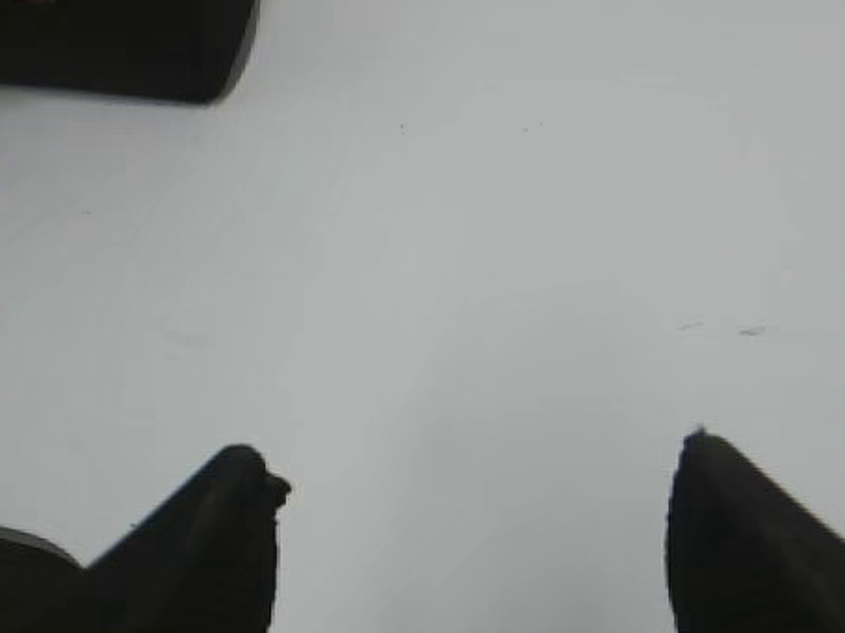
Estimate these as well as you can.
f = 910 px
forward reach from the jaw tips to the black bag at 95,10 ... 0.329 metres
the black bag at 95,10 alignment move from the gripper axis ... left: 0.161 metres, then up: 0.033 metres
